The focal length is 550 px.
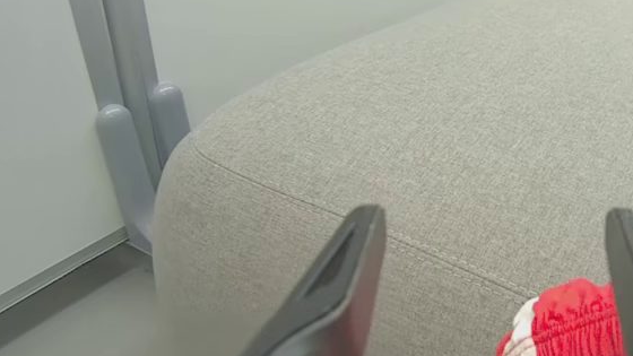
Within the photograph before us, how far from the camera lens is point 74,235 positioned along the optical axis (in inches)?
29.88

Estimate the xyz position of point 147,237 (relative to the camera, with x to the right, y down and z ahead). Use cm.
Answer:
(-20.3, 7.8, 76.8)

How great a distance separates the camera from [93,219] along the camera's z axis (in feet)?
2.522

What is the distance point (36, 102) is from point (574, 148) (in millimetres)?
554

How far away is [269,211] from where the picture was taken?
41.1 centimetres

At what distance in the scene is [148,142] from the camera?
30.84 inches

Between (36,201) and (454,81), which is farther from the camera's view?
(36,201)

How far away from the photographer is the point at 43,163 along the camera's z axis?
701mm

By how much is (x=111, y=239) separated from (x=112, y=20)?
0.270 m

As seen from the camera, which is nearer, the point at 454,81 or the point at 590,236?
the point at 590,236

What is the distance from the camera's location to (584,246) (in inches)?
12.18

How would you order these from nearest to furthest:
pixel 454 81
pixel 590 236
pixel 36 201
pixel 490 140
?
pixel 590 236, pixel 490 140, pixel 454 81, pixel 36 201

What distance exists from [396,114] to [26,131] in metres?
0.425

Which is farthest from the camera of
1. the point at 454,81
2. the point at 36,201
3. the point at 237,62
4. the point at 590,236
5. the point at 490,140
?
the point at 237,62

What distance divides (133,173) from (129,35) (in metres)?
0.163

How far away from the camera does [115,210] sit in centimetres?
78.7

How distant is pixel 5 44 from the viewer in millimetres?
635

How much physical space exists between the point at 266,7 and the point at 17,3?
0.314 m

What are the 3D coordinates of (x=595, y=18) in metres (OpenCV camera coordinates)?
(0.328, -0.197, 0.620)

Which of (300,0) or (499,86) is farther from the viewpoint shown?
(300,0)

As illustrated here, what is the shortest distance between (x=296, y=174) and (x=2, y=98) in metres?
0.378

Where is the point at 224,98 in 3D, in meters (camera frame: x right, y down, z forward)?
(-0.121, -0.109, 0.855)

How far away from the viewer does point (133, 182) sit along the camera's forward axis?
77.2cm
